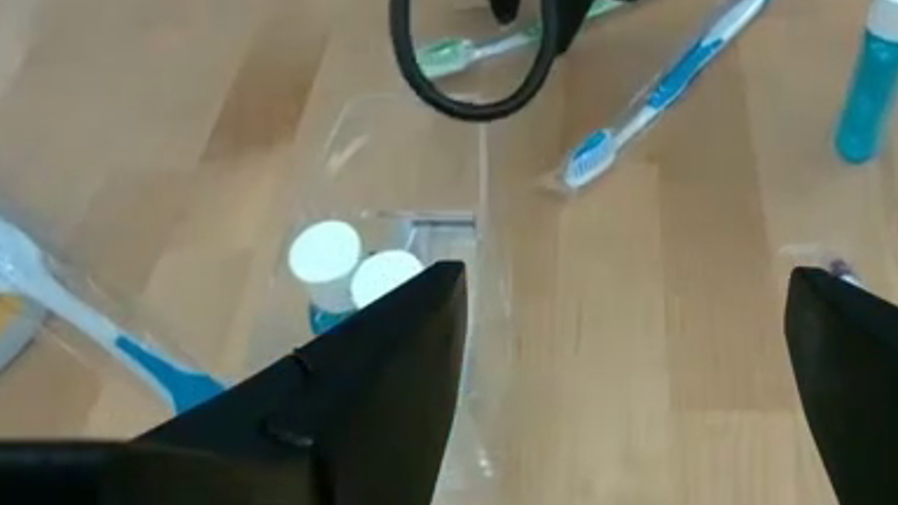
(1) How much farther forward along the gripper's pointing direction is the green toothbrush @ (x=450, y=52) than the fingertips?
Solution: 316 millimetres.
(2) The green toothbrush @ (x=450, y=52), relative to the gripper: left side or right side?
Solution: Left.
